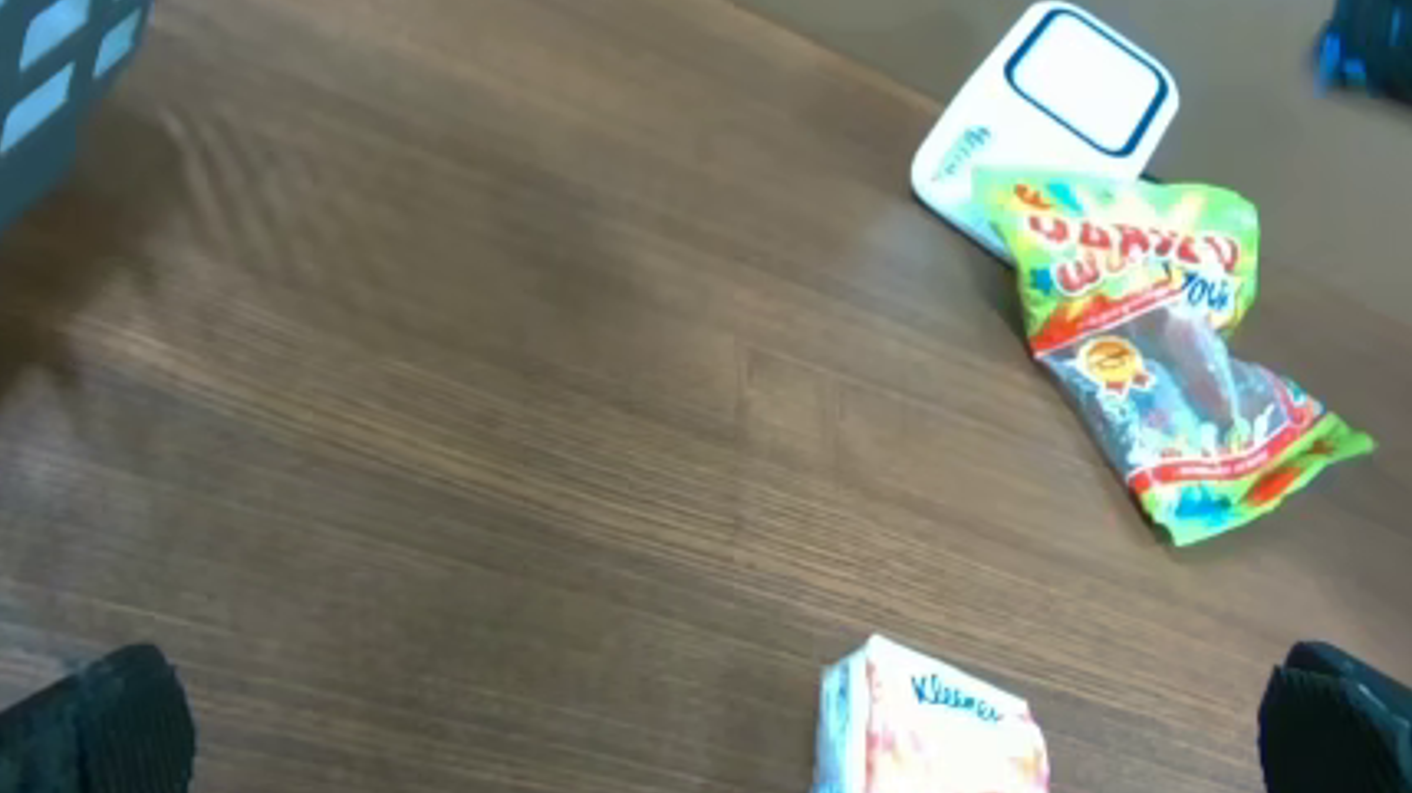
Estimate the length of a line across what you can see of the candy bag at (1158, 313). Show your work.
True size ≈ 15.8 cm
Opposite edges: (1091, 180), (1259, 511)
Size in pixels = √((1259 − 1091)² + (511 − 180)²) = 371 px
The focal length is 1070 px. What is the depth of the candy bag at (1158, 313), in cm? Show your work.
Distance from the camera = focal length × true size / size in pixels = 1070 × 15.8 / 371 = 45.6 cm
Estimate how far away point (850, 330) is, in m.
0.41
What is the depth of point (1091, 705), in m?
0.32
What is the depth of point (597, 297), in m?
0.35
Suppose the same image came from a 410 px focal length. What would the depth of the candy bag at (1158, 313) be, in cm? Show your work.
Distance from the camera = focal length × true size / size in pixels = 410 × 15.8 / 371 = 17.5 cm
